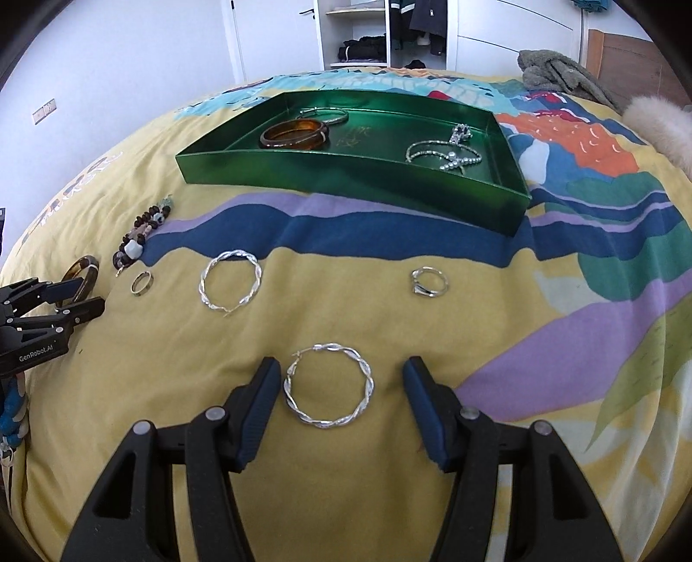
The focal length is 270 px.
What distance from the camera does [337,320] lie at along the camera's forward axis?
0.407 ft

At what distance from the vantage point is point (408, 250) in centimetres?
14.7

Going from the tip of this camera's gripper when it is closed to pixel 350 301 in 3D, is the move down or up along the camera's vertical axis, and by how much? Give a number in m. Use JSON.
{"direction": "up", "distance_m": 0.032}

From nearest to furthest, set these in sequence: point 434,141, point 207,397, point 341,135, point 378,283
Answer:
1. point 207,397
2. point 378,283
3. point 434,141
4. point 341,135

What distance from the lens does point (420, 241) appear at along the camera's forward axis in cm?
15.0

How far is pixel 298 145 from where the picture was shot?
22.2 centimetres

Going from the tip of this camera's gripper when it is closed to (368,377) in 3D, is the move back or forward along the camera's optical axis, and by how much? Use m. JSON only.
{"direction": "back", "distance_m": 0.023}

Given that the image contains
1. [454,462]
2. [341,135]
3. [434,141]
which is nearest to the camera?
[454,462]

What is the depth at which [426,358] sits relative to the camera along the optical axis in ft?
0.355

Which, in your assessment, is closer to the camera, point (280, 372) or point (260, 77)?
point (280, 372)

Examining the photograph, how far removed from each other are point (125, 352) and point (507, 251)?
0.246 metres

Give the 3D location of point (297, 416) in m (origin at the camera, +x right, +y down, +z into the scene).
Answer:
(-0.018, 0.051, 0.099)

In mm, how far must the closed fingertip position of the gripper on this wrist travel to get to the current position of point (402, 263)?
61

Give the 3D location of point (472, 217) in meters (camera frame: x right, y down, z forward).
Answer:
(0.085, -0.048, 0.153)

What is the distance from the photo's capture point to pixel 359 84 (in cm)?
41.8

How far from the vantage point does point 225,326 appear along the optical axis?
0.411 feet

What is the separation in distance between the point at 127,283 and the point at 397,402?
201mm

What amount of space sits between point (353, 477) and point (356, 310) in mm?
75

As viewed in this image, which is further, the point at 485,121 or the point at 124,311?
the point at 485,121

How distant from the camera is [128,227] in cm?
20.2

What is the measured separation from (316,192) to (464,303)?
0.422 feet

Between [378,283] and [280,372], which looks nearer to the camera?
[280,372]

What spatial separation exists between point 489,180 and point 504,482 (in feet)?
0.715

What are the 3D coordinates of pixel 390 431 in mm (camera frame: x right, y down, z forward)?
(19, 55, 92)

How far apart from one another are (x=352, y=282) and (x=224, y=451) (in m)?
0.099

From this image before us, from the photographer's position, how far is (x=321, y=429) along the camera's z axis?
95mm

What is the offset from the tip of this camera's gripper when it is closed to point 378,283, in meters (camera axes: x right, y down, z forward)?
(0.017, -0.040, 0.005)
